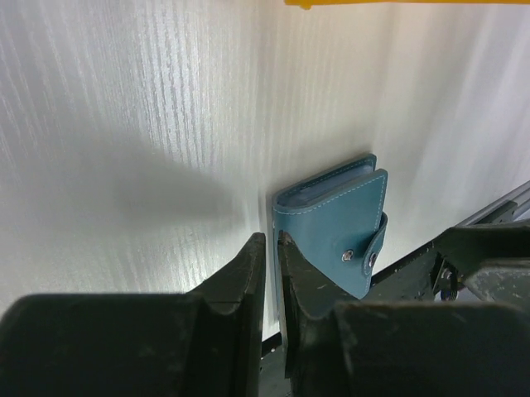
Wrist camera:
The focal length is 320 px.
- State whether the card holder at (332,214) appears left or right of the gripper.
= right
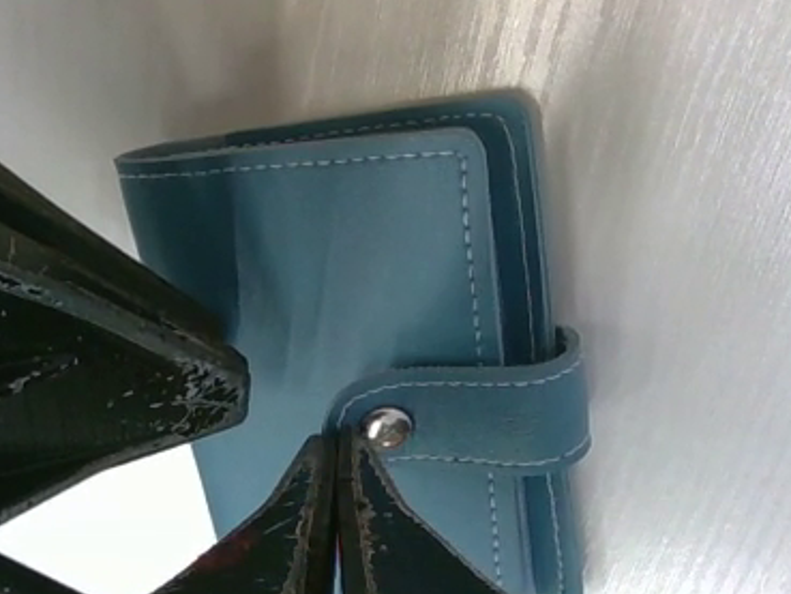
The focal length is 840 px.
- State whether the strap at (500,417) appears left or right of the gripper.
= right
